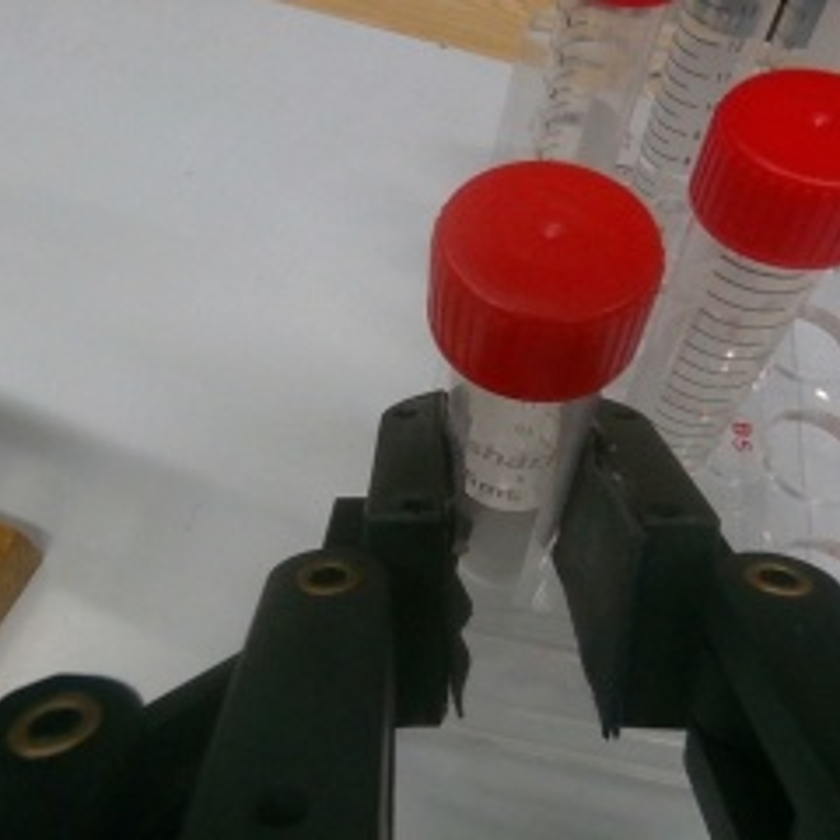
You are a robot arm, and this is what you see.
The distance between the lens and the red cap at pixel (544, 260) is 0.055 meters.
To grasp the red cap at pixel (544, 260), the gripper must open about 0.017 meters.
